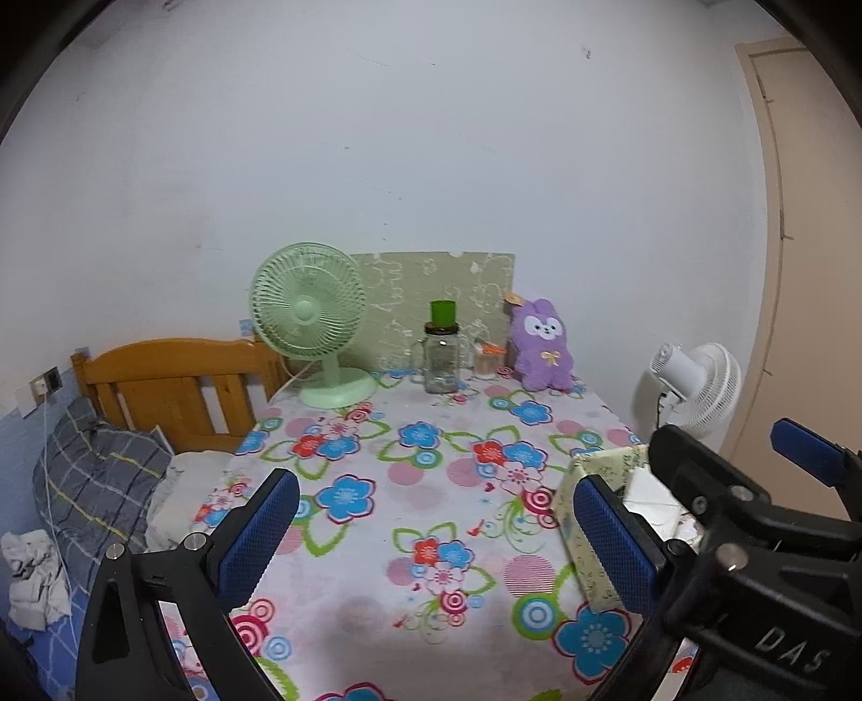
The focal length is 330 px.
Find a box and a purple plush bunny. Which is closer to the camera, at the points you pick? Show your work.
Box: at (587, 563), depth ≈ 26.3 cm
Purple plush bunny: at (542, 345), depth ≈ 69.4 cm
Depths: 26.3 < 69.4
Closer to the camera: box
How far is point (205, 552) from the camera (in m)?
0.062
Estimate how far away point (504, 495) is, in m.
0.418
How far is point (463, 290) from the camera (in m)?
0.760
